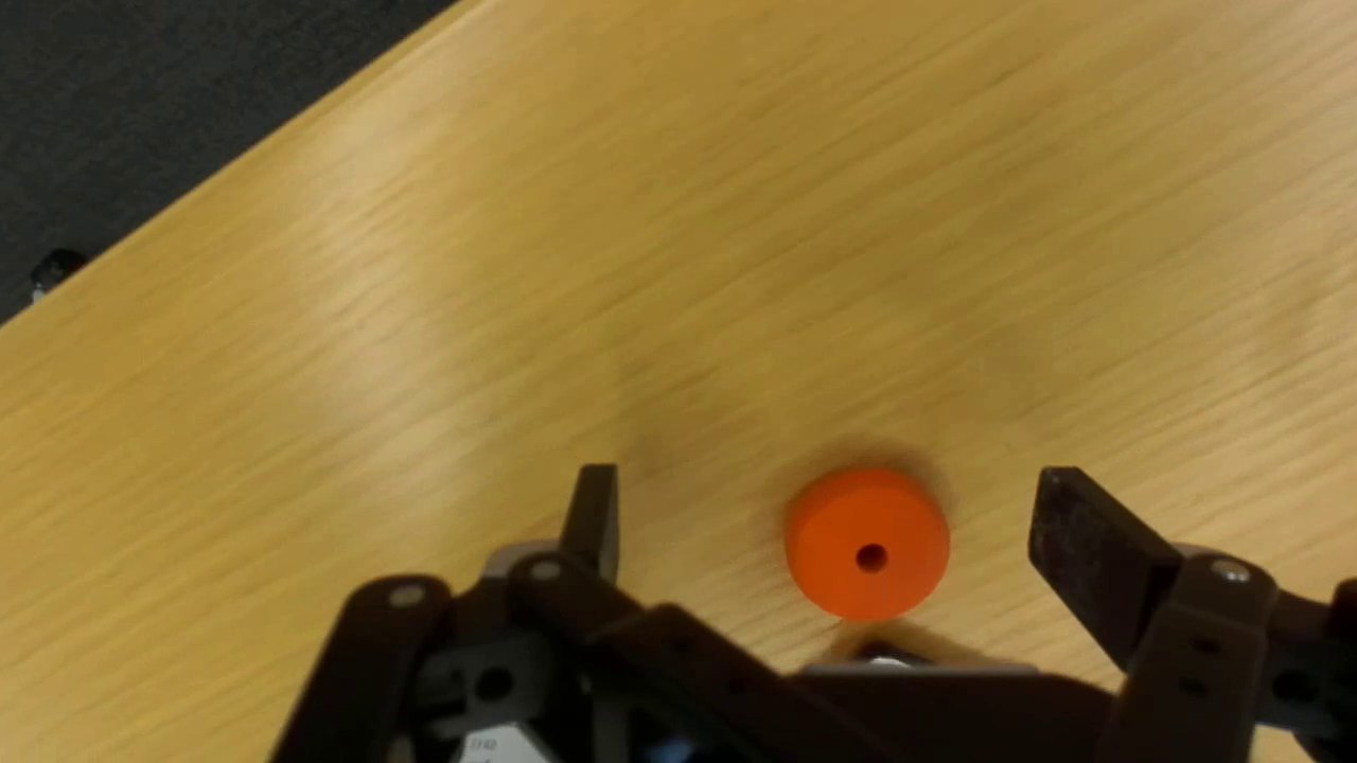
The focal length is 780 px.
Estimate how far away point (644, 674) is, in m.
0.086
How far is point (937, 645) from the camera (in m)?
0.197
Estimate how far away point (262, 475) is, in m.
0.182
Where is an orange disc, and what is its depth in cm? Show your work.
Location: (864, 526)
Edges: (785, 548), (950, 538)
Size in pixels = √((950 - 785)² + (548 - 538)²) = 165 px
True size ≈ 3.7 cm
Distance = focal length · true size / size in pixels = 780 · 3.7 / 165 = 17.5 cm
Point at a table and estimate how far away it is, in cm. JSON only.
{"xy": [637, 266], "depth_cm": 16.5}
